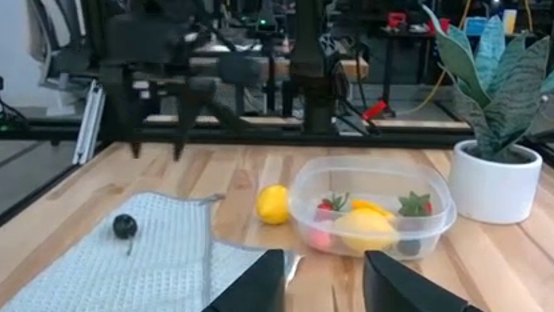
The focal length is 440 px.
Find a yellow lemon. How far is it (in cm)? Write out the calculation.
Position in the image: (271, 207)
Edges: (272, 186), (272, 223)
Span in pixels = 223 - 186 = 37 px
True span ≈ 4.1 cm
Distance = focal length * true span / span in pixels = 440 * 4.1 / 37 = 48.8 cm
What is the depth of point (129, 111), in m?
0.410
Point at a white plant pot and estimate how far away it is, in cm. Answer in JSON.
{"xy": [492, 187], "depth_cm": 48.1}
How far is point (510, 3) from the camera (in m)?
4.051
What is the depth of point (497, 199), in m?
0.484
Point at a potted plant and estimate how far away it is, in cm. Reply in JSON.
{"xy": [504, 82], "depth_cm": 43.3}
